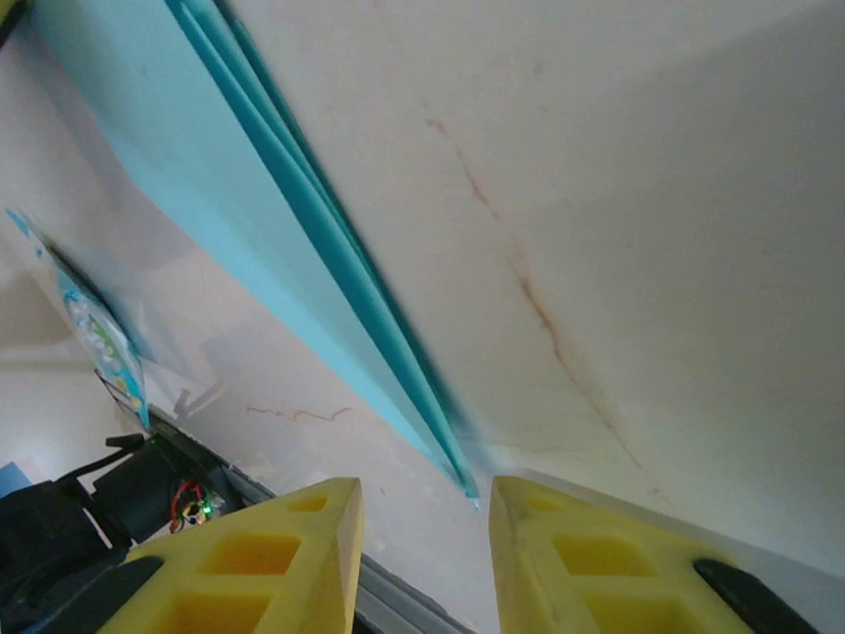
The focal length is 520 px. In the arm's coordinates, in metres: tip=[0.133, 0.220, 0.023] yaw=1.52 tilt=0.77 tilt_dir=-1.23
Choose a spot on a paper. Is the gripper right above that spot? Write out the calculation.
Paper: at (192, 115)
Going straight down, the gripper lands at: (466, 462)
Gap right in the picture ≈ -0.076 m
Gap up in the picture ≈ 0.047 m
Picture right, in the arm's axes = (cos(yaw), sin(yaw)) = (cos(1.52), sin(1.52)) = (0.051, 0.999)
Picture up, in the arm's axes = (-sin(yaw), cos(yaw)) = (-0.999, 0.051)
Move = gap right · picture right + gap up · picture up = -0.076 · (0.051, 0.999) + 0.047 · (-0.999, 0.051) = (-0.051, -0.074) m
Target = tip + move = (0.133, 0.220) + (-0.051, -0.074) = (0.082, 0.146) m
Length of the move = √((-0.051)² + (-0.074)²) = 0.090 m
Lined up (within 0.02 m)? 0.090 ≥ 0.02, so no
